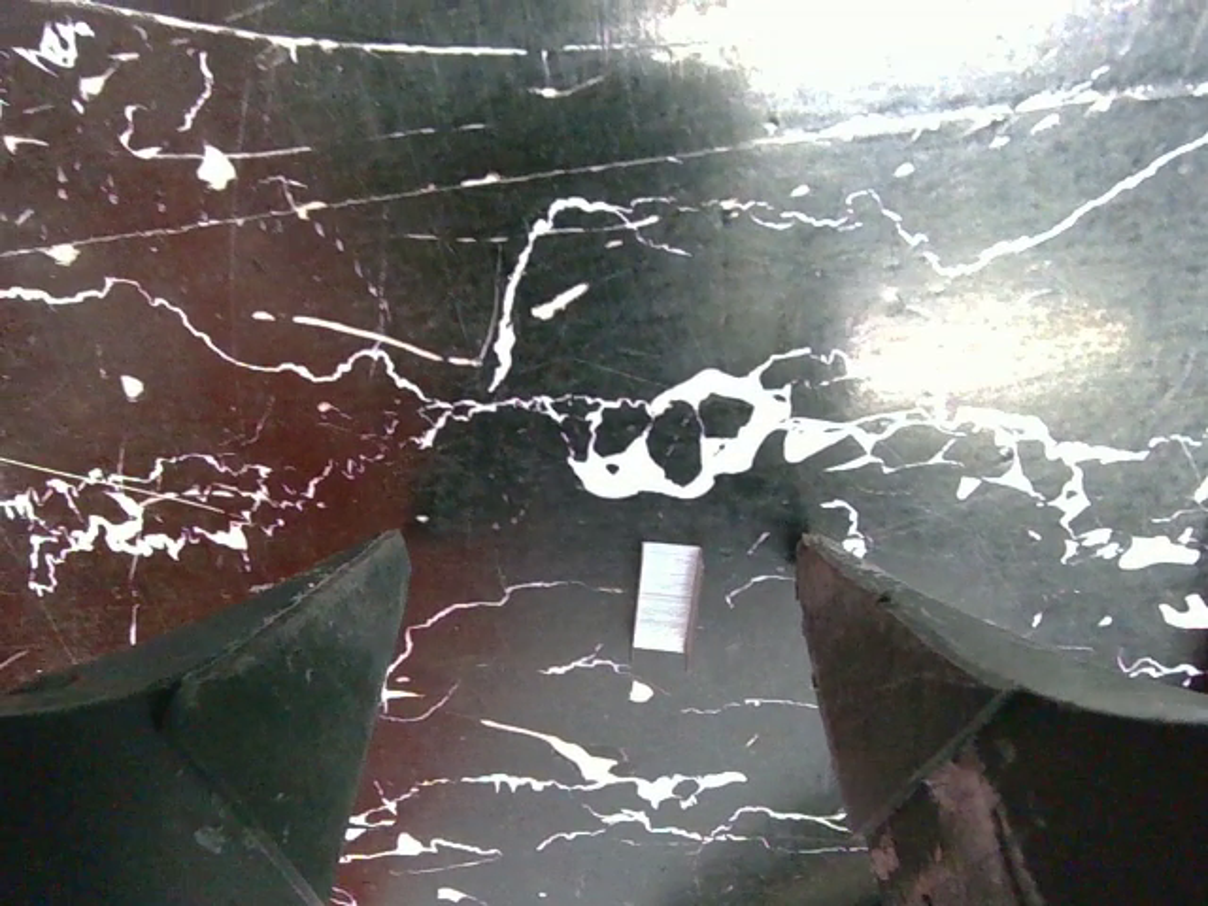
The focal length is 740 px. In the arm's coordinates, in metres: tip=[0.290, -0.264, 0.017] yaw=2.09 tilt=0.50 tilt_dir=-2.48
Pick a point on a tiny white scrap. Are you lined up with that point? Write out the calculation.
Tiny white scrap: at (669, 586)
Going straight down, the gripper lands at: (599, 542)
Offset right in the picture ≈ 0.015 m
Offset up in the picture ≈ -0.010 m
Picture right, in the arm's axes = (cos(yaw), sin(yaw)) = (cos(2.09), sin(2.09)) = (-0.496, 0.868)
Picture up, in the arm's axes = (-sin(yaw), cos(yaw)) = (-0.868, -0.496)
Move = offset right · picture right + offset up · picture up = 0.015 · (-0.496, 0.868) + (-0.010) · (-0.868, -0.496) = (0.001, 0.018) m
Target = tip + move = (0.290, -0.264) + (0.001, 0.018) = (0.291, -0.246) m
Length of the move = √(0.001² + 0.018²) = 0.018 m
Lined up (within 0.02 m)? 0.018 < 0.02, so yes
